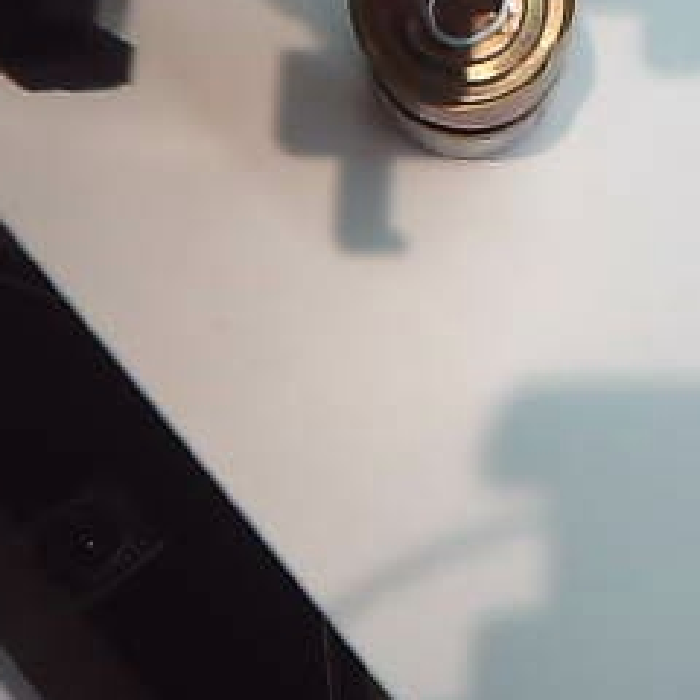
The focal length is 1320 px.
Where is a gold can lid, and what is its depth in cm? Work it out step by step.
Position in the image: (465, 48)
Edge pixels: (376, 82), (573, 8)
Span in pixels = √((573 − 376)² + (82 − 8)²) = 210 px
True span ≈ 5.2 cm
Depth = focal length × true span ÷ span in pixels = 1320 × 5.2 ÷ 210 = 32.7 cm
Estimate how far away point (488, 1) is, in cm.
32.3
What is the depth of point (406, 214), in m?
0.382
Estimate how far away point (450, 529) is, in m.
0.374
